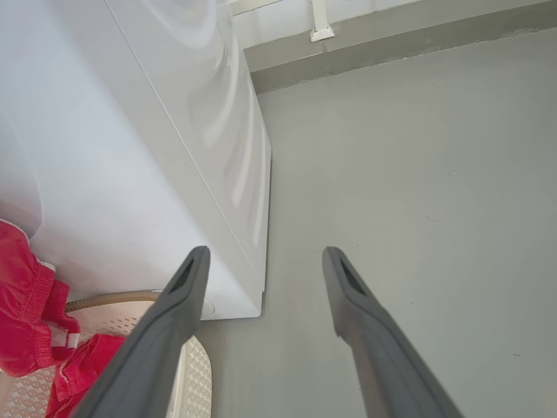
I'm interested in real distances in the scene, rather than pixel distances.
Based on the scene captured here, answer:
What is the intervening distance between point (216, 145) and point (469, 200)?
0.399 meters

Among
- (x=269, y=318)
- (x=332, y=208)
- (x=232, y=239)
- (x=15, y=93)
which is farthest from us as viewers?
(x=332, y=208)

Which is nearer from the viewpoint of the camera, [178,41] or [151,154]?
[151,154]

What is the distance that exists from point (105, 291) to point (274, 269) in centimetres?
24.6

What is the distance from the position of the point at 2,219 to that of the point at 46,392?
0.270 meters

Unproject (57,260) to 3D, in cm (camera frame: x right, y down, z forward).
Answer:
(-23.3, 5.4, 28.3)

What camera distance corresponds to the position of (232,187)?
0.357 metres

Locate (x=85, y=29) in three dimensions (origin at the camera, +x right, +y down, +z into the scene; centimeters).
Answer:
(-10.2, -9.5, 14.9)

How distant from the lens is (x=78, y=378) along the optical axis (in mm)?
320

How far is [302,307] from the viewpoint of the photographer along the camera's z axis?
0.409m

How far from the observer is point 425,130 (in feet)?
1.992

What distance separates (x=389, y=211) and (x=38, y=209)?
0.469 m

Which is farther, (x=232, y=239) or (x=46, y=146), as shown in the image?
(x=232, y=239)

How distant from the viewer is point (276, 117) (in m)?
0.798

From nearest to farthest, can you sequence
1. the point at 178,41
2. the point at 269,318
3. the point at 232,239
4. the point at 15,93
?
1. the point at 15,93
2. the point at 178,41
3. the point at 232,239
4. the point at 269,318

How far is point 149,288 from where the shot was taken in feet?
1.071

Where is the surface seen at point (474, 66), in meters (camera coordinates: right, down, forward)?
(0.457, -0.332, 0.717)

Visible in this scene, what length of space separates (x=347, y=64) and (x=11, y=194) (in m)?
0.833

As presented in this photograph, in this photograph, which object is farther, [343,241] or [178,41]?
[343,241]

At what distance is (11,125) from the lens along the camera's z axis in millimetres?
174

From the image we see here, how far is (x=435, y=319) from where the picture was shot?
35.8cm

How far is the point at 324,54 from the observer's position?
829 mm

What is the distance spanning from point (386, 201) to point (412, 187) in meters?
0.054
